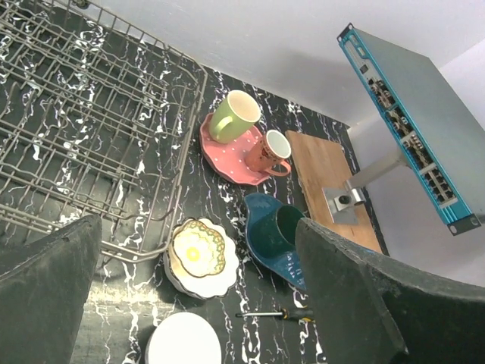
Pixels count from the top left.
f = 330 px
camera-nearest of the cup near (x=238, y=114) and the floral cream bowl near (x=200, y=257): The floral cream bowl
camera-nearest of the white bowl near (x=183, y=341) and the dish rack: The white bowl
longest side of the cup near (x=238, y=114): 4.6 inches
